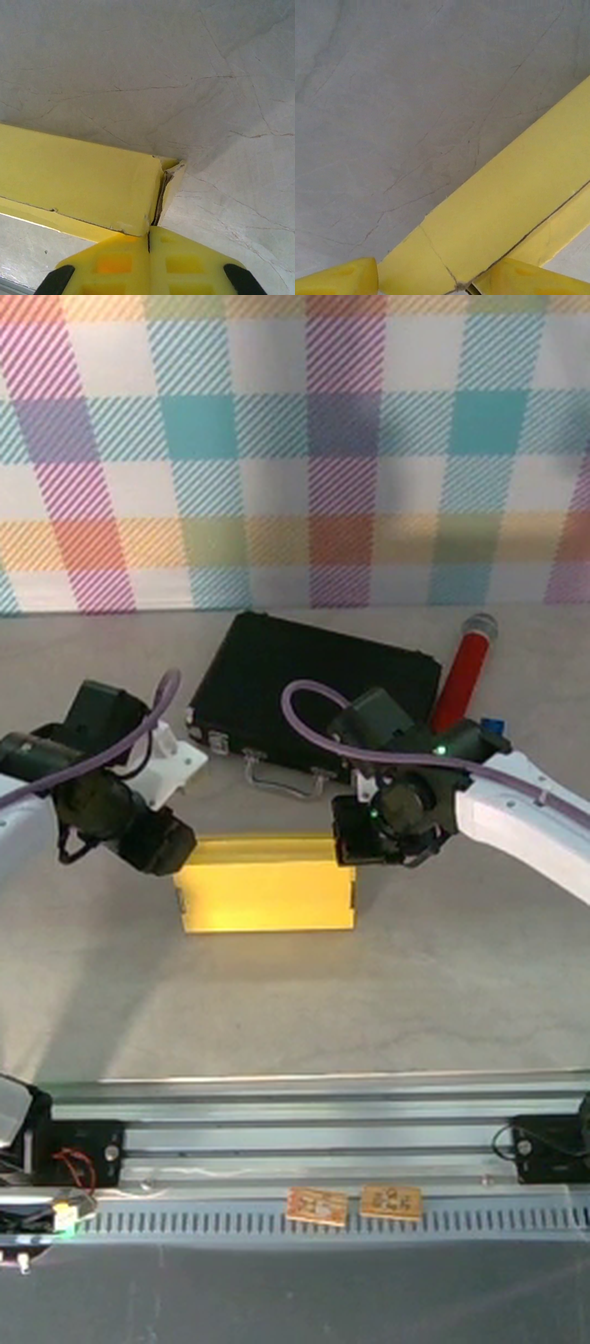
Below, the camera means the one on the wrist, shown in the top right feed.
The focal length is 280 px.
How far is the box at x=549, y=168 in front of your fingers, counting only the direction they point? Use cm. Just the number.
1.8
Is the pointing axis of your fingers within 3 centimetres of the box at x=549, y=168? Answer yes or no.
no
